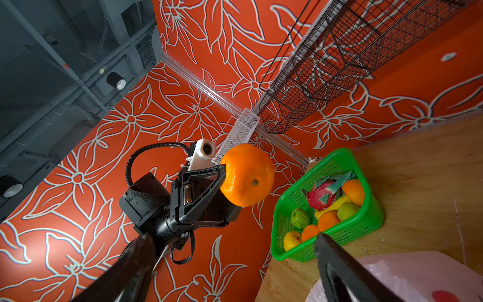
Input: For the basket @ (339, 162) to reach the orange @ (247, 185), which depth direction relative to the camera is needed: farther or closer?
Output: Closer
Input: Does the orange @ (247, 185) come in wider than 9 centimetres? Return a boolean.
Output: False
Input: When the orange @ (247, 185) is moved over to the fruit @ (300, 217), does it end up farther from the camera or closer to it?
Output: Farther
